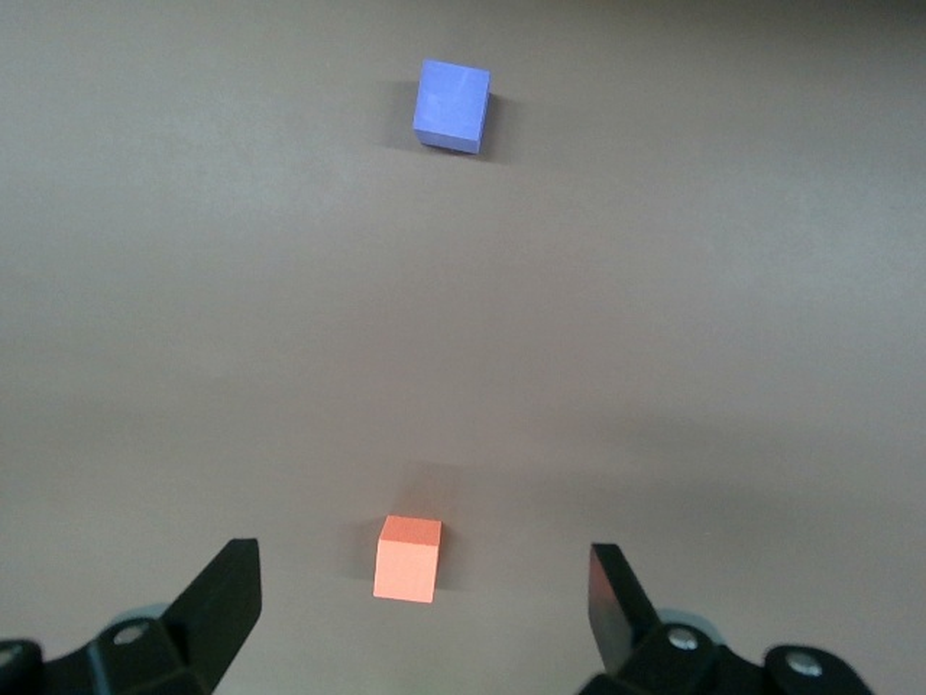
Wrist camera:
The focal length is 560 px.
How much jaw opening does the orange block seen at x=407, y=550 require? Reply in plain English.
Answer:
Edge to edge, the orange block seen at x=407, y=550 spans 60 mm.
